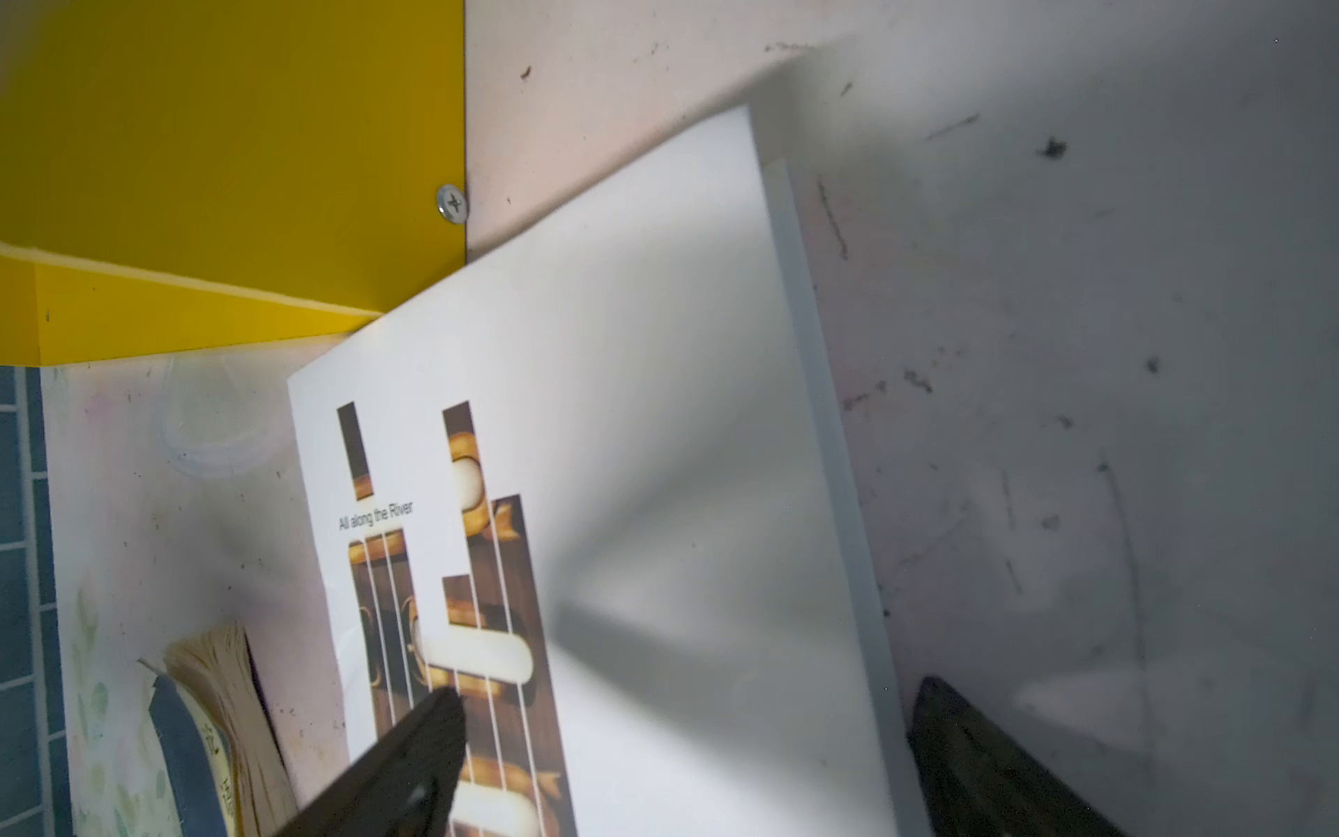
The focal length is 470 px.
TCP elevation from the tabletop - 2.3 cm
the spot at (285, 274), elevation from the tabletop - 4.8 cm
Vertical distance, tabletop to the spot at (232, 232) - 5.7 cm
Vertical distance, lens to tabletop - 10.3 cm
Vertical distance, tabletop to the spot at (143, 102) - 6.9 cm
